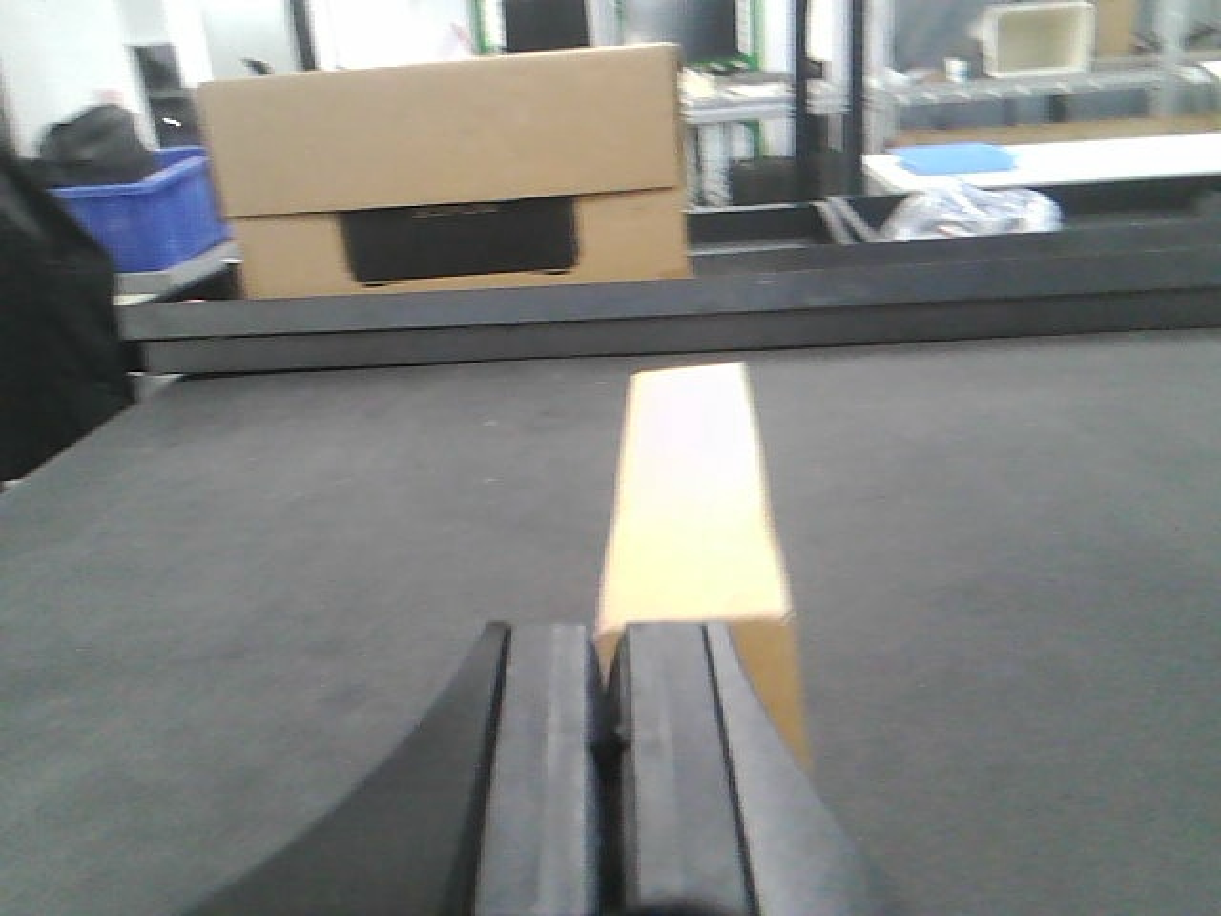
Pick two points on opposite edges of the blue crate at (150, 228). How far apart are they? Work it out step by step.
Physical span ≈ 15.0 cm
Endpoints: (134, 184), (165, 268)
Span in pixels = √((165 − 134)² + (268 − 184)²) = 90 px
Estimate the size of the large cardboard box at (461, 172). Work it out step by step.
Physical span ≈ 46.9 cm
Endpoints: (217, 187), (682, 159)
Span in pixels = √((682 − 217)² + (187 − 159)²) = 466 px
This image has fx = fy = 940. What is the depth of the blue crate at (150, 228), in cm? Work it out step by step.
Depth = focal length × physical span / span in pixels = 940 × 15.0 / 90 = 156.7 cm
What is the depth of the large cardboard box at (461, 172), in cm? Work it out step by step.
Depth = focal length × physical span / span in pixels = 940 × 46.9 / 466 = 94.6 cm
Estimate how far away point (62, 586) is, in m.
0.631
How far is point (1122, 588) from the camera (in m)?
0.520
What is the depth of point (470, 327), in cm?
97.4
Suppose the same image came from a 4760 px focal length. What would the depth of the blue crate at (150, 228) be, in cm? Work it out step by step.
Depth = focal length × physical span / span in pixels = 4760 × 15.0 / 90 = 793.3 cm
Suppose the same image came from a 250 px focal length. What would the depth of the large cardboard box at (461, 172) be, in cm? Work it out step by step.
Depth = focal length × physical span / span in pixels = 250 × 46.9 / 466 = 25.2 cm
